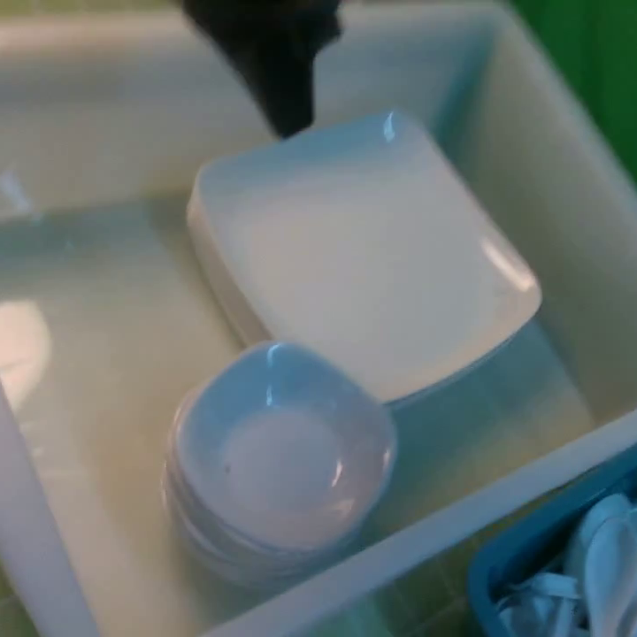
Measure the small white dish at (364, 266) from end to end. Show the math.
Physical span ≈ 24.8 cm
Endpoints: (268, 146), (443, 380)
Apparent span = √((443 - 268)² + (380 - 146)²) = 292 px
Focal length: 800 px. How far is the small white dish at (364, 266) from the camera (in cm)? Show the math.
Distance = focal length × physical span / apparent span = 800 × 24.8 / 292 = 67.9 cm
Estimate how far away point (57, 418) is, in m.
0.576
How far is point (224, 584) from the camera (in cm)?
55.3
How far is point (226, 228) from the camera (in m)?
0.644
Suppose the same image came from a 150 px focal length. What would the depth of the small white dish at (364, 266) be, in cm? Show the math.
Distance = focal length × physical span / apparent span = 150 × 24.8 / 292 = 12.7 cm
